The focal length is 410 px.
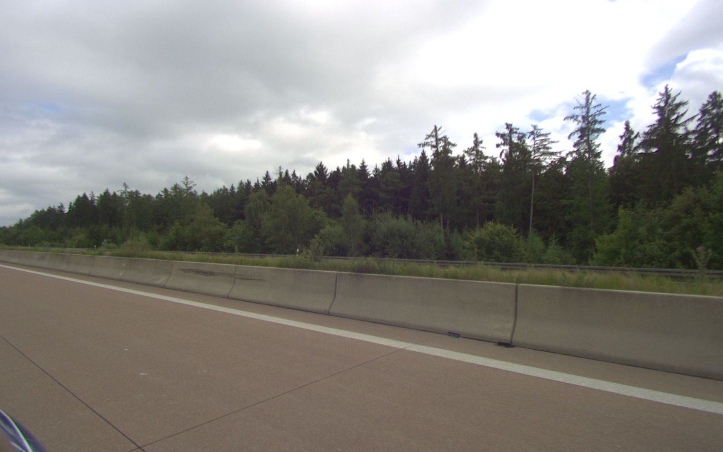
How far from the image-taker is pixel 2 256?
97.5ft

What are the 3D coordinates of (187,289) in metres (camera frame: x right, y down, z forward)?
(-4.87, 1.73, 11.39)

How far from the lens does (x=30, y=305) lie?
9325 mm

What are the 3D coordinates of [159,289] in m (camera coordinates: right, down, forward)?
(-5.99, 1.84, 12.06)

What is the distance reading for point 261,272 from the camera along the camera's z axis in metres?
9.54

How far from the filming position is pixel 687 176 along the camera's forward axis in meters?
64.5

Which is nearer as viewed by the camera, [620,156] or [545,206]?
[545,206]

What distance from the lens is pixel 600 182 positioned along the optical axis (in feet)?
208

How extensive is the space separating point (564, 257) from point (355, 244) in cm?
3103

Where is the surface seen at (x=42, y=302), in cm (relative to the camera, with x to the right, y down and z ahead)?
(-768, 179, 971)

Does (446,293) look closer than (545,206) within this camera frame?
Yes

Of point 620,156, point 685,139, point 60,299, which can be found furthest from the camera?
point 620,156

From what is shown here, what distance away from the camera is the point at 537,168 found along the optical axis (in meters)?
73.8

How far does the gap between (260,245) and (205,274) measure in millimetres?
55202

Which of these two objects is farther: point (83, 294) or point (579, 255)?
point (579, 255)

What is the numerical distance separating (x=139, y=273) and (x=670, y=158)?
75.8m

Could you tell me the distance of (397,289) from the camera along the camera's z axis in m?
7.05

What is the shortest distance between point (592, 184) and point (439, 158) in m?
26.9

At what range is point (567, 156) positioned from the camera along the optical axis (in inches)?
2731

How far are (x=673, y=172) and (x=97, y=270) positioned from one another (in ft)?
250

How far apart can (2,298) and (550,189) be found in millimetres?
79589

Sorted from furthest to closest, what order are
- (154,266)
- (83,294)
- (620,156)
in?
(620,156), (154,266), (83,294)

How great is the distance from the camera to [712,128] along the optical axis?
62.5m
